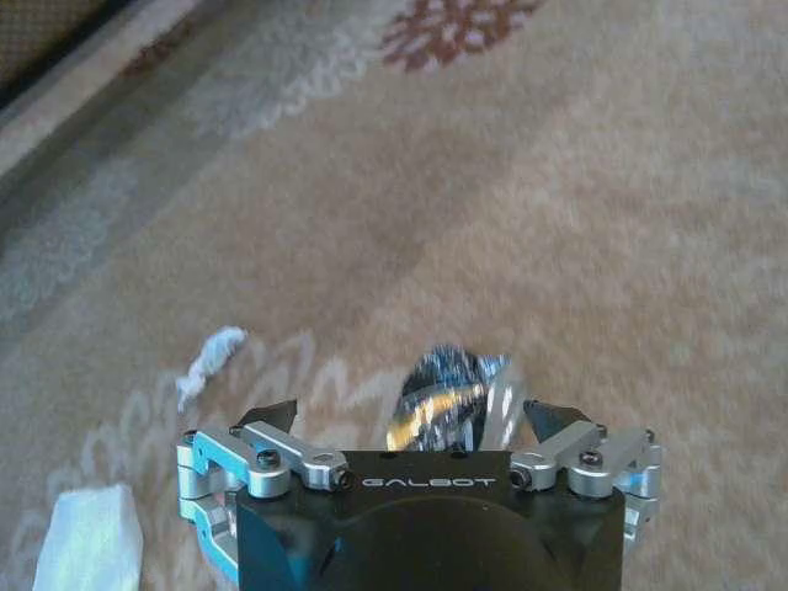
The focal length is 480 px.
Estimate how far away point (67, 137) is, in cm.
101.1
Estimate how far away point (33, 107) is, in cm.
128.8
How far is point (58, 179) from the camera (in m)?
0.890
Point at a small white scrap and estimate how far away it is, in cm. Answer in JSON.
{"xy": [223, 344], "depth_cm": 42.3}
